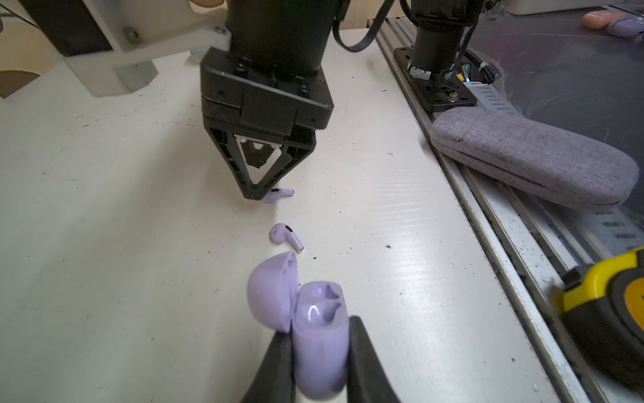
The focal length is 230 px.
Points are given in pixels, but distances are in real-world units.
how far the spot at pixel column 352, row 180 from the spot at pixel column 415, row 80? 8.3 in
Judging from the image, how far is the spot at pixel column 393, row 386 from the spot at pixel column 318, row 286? 4.0 in
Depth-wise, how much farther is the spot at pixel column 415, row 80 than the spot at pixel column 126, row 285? 6.2 in
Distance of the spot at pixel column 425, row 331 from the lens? 6.2 in
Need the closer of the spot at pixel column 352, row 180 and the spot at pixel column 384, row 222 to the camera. the spot at pixel column 384, row 222
